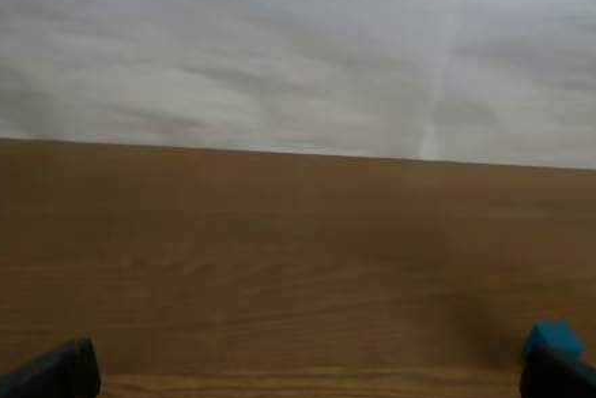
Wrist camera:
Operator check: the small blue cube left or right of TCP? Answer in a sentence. For the small blue cube, it's right.
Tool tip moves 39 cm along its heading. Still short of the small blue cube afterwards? no
